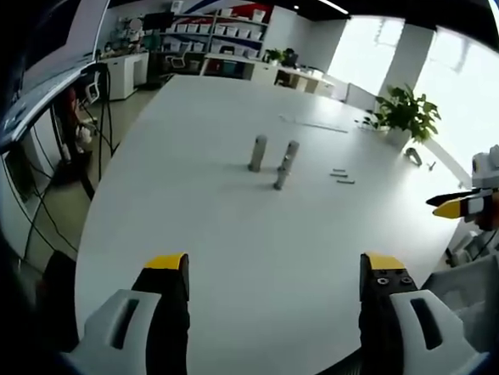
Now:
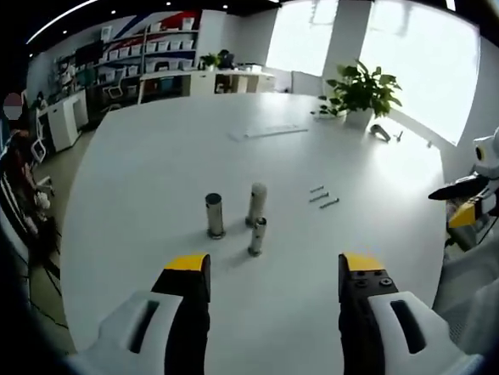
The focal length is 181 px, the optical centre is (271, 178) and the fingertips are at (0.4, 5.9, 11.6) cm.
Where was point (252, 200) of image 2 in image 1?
[287, 150]
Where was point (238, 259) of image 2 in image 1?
[264, 187]
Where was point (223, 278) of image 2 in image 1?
[250, 194]
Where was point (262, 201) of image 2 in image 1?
[294, 153]
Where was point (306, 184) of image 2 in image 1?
[332, 165]
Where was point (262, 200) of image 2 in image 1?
[294, 152]
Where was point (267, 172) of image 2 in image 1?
[304, 148]
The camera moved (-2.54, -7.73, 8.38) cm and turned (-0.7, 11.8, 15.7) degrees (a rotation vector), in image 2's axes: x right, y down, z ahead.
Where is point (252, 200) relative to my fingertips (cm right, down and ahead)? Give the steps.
In image 1: (287, 150)
Lens distortion: small
Without the rotation = (287, 150) rotated by (0.7, -11.8, -15.7) degrees = (241, 149)
Disparity in y = 149 - 200 = -51 px
Pixels from centre = 149 - 178 = -29 px
Depth = (focal length * move down - pixels from centre * move ahead) / disparity = (181 * (-7.73) - (-29) * 8.38) / (-51) = (-1399.13 - (-243.02)) / (-51) = -1156.11 / (-51) = 22.7 cm
Right of the camera = (x - centre x) * depth / focal length = (252 - 271) * 22.7 / 181 = -2.4 cm
Down from the camera = (y - centre y) * depth / focal length = (200 - 178) * 22.7 / 181 = 2.8 cm
Offset = (right, down, depth) - fingertips = (-2.4, 2.8, 22.7) - (0.4, 5.9, 11.6) = (-2.8, -3.1, 11.1) cm
Between the fingers? no
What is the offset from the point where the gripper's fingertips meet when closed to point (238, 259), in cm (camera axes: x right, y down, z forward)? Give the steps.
In image 1: (264, 187)
Lens distortion: too large to triangulate
Depth: about 20.7 cm
Right of the camera: about -4.2 cm
Down from the camera: about 10.2 cm
Offset = (right, down, depth) - fingertips = (-4.2, 10.2, 20.7) - (0.4, 5.9, 11.6) = (-4.6, 4.3, 9.1) cm
Between the fingers? no
